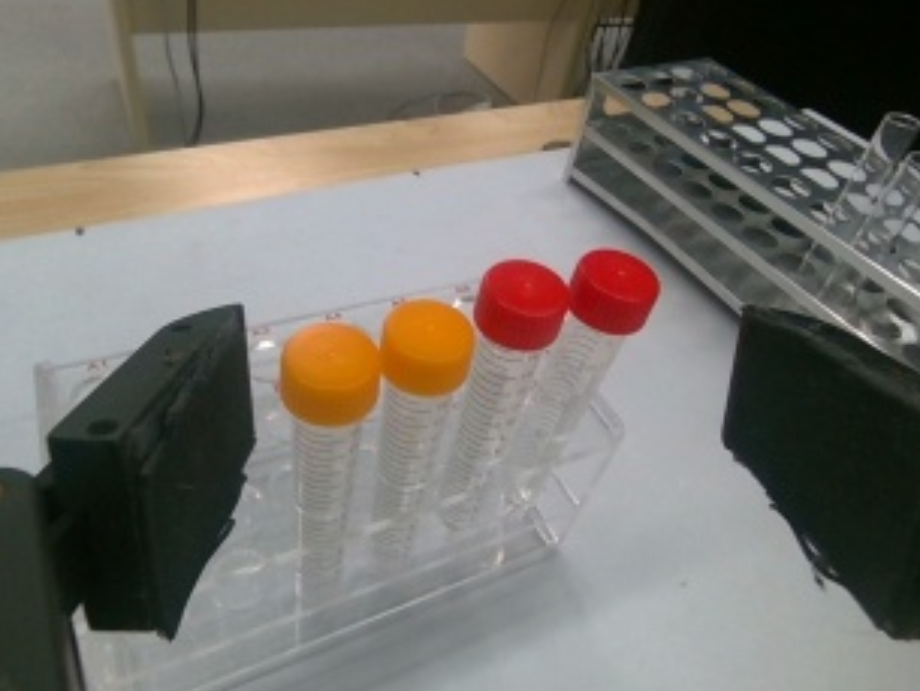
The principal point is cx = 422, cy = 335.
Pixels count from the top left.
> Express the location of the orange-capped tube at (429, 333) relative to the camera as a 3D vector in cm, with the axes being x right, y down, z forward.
(0.2, 0.0, 14.3)
